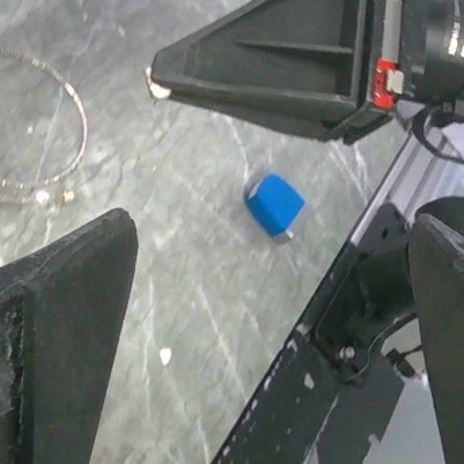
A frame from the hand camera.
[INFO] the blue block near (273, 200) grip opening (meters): 0.046
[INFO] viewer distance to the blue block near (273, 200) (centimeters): 50.0
